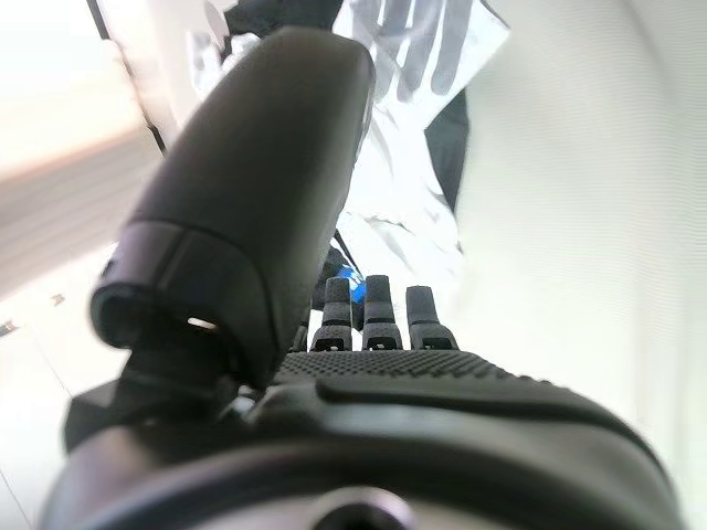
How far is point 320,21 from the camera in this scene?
0.985ft

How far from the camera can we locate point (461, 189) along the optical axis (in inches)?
12.50
